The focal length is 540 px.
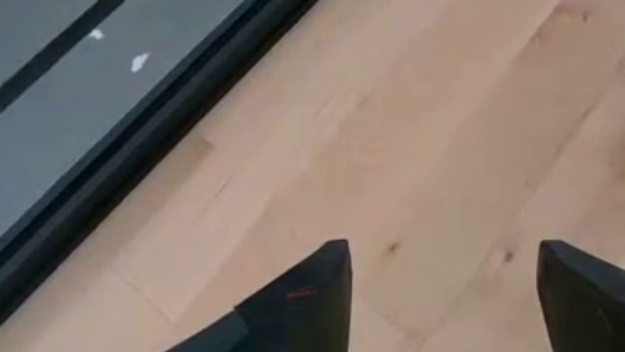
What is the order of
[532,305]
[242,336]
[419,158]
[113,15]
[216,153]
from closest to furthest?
[242,336] < [532,305] < [419,158] < [216,153] < [113,15]

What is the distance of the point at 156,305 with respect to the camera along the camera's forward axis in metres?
0.255

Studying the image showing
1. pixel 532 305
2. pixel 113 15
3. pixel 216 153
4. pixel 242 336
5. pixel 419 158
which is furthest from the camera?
pixel 113 15

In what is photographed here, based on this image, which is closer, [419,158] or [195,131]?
[419,158]

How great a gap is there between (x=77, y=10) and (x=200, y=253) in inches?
62.04

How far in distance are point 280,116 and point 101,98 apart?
4.335ft

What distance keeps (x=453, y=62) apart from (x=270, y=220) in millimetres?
121

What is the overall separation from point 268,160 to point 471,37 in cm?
12.2

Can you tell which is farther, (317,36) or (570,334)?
(317,36)

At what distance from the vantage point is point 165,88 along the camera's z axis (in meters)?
0.278

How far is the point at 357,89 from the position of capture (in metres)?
0.278

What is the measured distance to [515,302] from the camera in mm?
217

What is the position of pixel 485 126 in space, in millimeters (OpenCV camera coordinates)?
(83, -24, 252)

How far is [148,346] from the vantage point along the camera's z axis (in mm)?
249

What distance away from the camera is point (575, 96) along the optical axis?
24.7 centimetres

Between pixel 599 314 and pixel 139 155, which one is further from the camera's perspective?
pixel 139 155

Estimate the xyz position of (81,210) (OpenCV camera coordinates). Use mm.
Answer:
(-105, 16, 269)

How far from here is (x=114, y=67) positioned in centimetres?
151.7

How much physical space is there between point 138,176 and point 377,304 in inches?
5.26

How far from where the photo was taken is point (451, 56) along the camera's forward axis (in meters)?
0.273

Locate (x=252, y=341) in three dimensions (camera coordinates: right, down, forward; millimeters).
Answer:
(-7, 20, 67)

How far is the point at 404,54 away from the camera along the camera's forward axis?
0.280m
